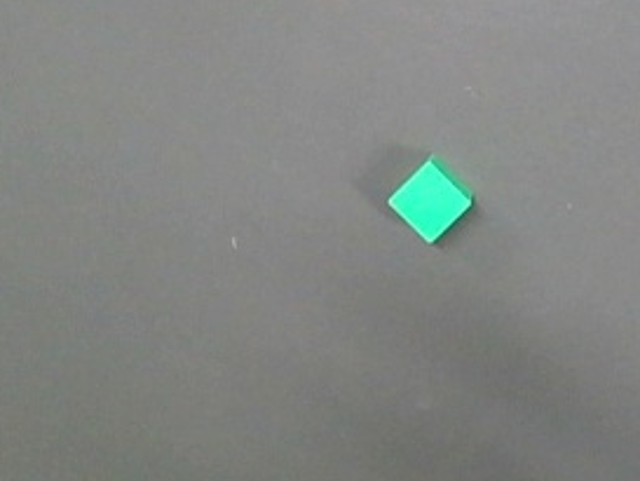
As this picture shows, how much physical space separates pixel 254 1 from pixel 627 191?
254mm

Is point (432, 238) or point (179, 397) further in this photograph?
point (179, 397)

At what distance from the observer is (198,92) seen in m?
0.579

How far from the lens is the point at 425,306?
579mm

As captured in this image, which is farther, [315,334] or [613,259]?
[315,334]

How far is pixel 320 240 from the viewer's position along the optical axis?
584 millimetres

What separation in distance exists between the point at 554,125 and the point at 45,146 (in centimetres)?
31.8

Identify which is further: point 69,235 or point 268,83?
point 69,235

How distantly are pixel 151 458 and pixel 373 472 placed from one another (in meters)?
0.150

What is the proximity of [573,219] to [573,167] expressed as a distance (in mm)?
32

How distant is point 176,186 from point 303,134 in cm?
8.8

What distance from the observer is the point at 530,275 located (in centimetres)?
56.1

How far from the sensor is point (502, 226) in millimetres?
559

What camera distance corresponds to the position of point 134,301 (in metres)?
0.616

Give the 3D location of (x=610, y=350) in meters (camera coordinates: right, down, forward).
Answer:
(0.185, 0.071, 0.561)

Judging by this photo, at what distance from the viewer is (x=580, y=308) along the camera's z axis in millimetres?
559

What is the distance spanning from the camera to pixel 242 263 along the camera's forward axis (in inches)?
23.51

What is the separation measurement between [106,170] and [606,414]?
354 millimetres

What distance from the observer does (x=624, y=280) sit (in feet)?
1.804

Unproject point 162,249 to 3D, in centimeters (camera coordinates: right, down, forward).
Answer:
(-9.7, 0.6, 60.5)

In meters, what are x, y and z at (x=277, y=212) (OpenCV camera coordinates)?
(-0.025, -0.018, 0.585)
